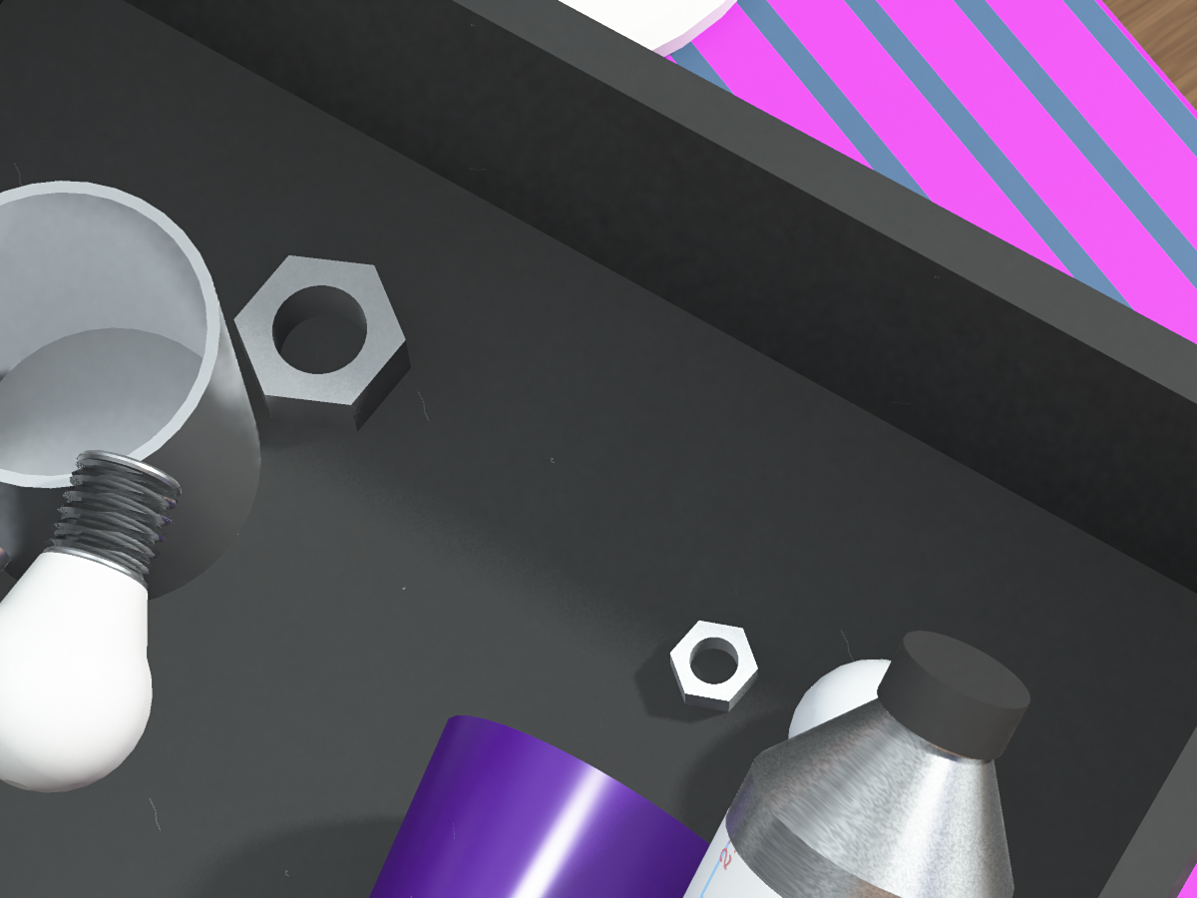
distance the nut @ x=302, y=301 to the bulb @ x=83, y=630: 7 inches
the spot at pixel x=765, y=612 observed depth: 40 inches
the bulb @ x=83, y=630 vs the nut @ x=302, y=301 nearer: the bulb
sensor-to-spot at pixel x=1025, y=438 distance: 39 inches
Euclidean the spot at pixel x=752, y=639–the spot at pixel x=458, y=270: 5 inches
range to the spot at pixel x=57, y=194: 37 inches
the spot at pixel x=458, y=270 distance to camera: 41 inches
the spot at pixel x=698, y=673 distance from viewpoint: 39 inches
